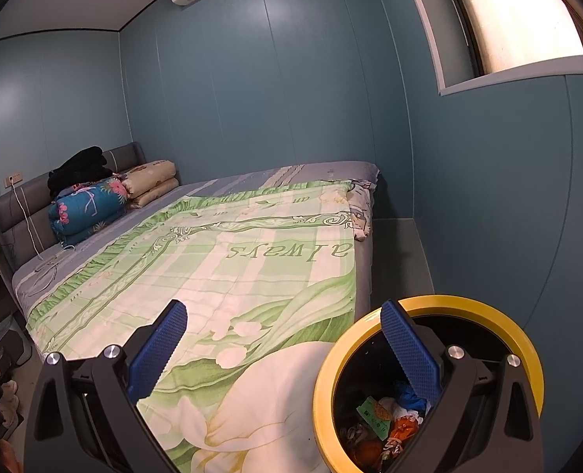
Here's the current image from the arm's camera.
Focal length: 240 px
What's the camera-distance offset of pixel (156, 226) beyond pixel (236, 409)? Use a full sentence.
Behind pixel (236, 409), at a greater camera distance, sits pixel (156, 226), by 31.5 inches.
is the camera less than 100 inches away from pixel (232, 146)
Yes.
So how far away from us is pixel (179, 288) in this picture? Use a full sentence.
The distance from the camera to pixel (179, 288) comes out to 21.8 inches.
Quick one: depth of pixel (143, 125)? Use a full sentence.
In this image, the depth of pixel (143, 125) is roughly 79.7 inches.
